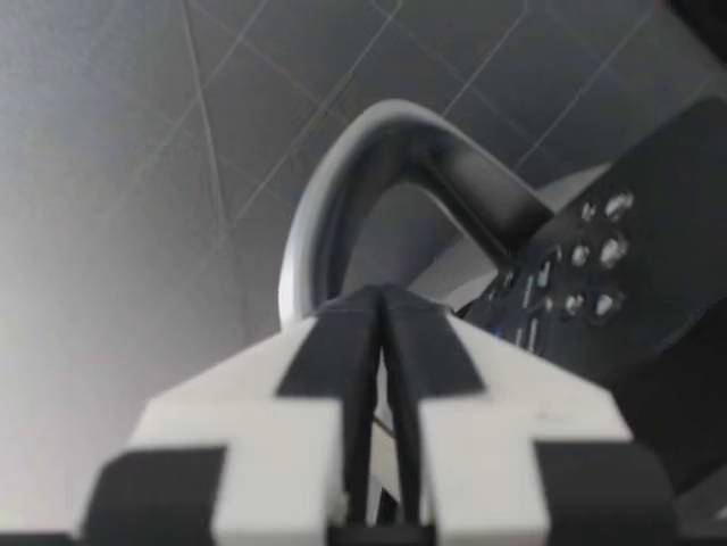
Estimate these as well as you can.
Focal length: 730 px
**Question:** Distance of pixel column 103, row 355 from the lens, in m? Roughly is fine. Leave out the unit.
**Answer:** 0.37

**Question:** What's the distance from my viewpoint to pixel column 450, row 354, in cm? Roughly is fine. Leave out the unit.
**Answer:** 8

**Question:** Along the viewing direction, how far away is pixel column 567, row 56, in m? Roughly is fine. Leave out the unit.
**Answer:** 0.35

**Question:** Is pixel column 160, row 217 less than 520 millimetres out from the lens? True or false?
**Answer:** true

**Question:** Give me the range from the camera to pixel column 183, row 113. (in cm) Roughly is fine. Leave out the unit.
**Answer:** 33

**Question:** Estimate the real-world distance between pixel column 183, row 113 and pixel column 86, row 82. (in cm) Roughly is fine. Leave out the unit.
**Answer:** 4

